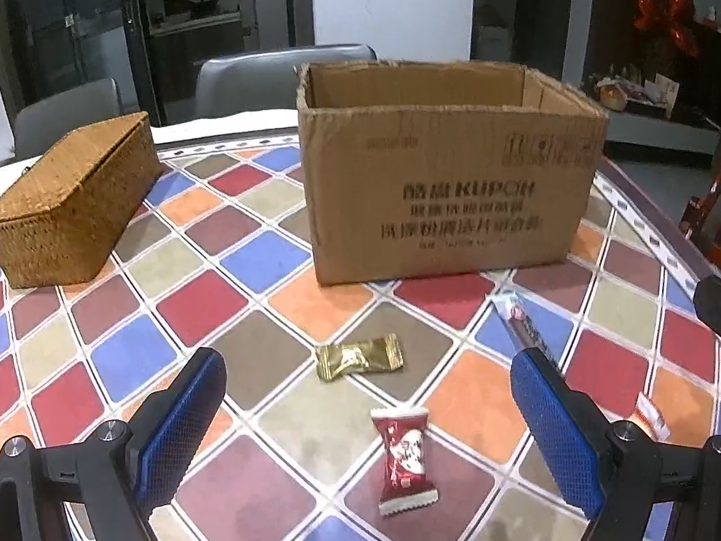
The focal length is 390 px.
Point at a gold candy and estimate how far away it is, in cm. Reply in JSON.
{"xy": [360, 357], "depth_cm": 25.4}
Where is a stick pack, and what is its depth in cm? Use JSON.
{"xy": [523, 325], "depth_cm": 26.1}
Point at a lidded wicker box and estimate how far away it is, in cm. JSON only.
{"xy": [72, 203], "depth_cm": 29.0}
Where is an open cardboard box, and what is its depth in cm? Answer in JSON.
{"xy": [454, 196], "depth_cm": 27.1}
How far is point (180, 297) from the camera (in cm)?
31.1
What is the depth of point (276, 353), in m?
0.27
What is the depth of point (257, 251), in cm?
35.8
